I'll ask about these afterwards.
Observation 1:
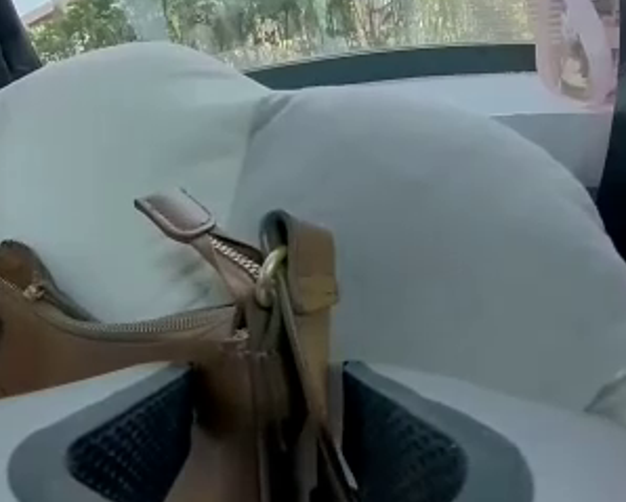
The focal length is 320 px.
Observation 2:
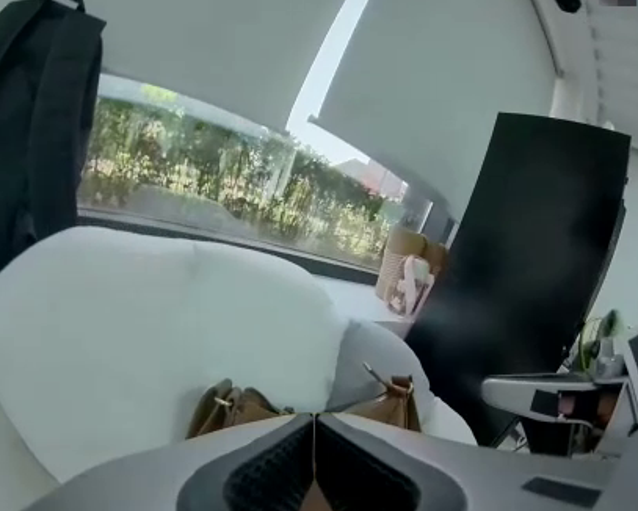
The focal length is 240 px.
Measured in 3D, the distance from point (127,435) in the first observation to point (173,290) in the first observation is 0.12 meters.
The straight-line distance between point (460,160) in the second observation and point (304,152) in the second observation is 0.64 meters.
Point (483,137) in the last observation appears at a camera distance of 0.92 meters.
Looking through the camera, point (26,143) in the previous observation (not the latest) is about 0.18 meters away.
